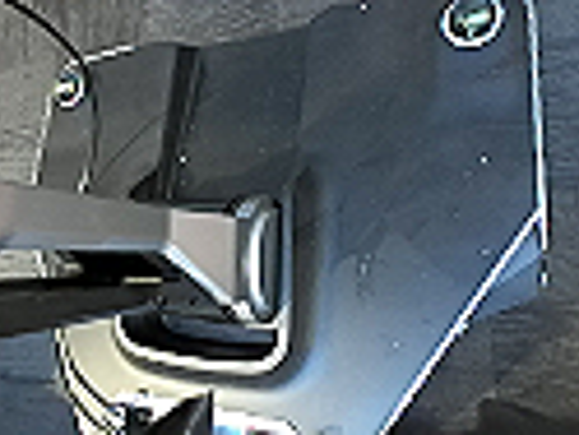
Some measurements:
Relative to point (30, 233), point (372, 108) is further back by 24.8 centimeters.
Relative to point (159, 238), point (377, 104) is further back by 16.4 centimeters.
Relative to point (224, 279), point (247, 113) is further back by 19.6 centimeters.
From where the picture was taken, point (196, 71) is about 57.8 centimeters away.
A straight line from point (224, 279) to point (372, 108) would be 24.4 centimeters long.
